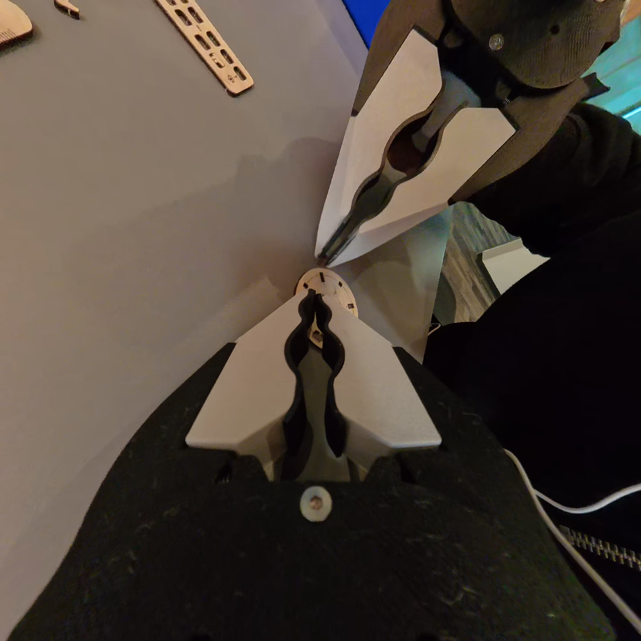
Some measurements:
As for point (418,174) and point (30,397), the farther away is point (418,174).
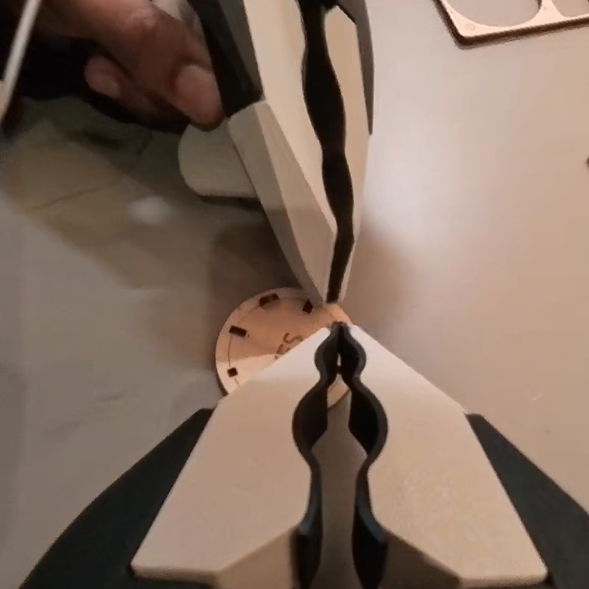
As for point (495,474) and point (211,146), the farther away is point (211,146).
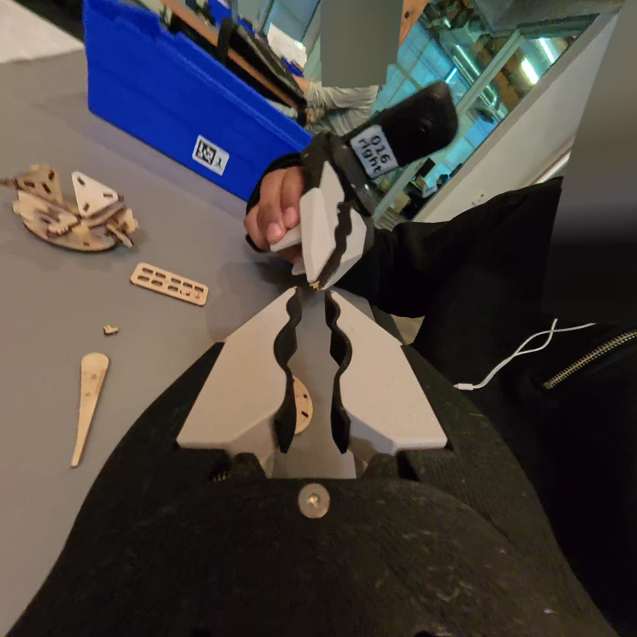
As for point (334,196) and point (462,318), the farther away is point (462,318).
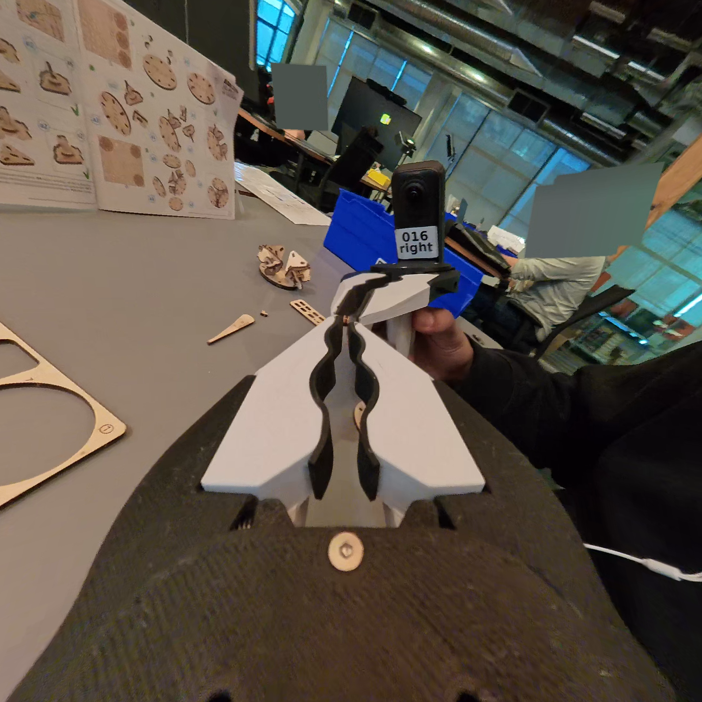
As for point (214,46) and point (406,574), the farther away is point (214,46).
